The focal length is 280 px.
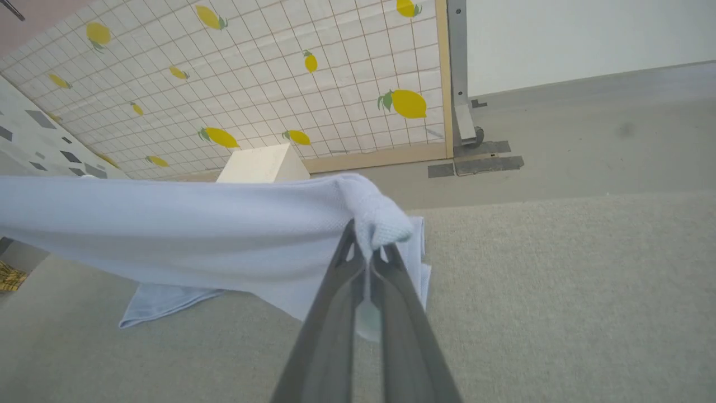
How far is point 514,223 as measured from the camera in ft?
0.845

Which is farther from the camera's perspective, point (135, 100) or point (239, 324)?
point (135, 100)

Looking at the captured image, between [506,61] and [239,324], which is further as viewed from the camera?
[506,61]

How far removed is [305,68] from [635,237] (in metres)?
0.663

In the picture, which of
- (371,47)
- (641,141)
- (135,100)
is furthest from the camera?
(135,100)

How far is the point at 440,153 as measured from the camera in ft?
2.617

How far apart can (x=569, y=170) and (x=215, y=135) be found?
1005mm

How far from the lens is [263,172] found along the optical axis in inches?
31.50

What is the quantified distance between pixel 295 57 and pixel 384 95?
22.7 cm

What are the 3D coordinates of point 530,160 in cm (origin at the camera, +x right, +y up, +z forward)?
(45.4, 10.6, 72.9)

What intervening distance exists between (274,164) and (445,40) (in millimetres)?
539

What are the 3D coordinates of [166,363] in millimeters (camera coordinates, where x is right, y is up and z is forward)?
(-181, -154, 254)

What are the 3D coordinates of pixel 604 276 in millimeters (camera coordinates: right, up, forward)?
(185, -57, 204)

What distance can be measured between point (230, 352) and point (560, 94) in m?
0.983

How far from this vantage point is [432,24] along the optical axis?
549 millimetres

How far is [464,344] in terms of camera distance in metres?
0.199

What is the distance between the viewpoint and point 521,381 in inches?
6.93

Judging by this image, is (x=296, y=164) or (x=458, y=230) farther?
(x=296, y=164)

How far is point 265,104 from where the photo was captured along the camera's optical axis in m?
0.759

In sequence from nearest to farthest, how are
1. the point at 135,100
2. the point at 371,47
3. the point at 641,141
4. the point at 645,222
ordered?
the point at 645,222, the point at 371,47, the point at 641,141, the point at 135,100

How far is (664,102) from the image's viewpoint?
72.4cm

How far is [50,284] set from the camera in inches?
16.02

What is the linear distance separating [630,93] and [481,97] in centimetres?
40.1
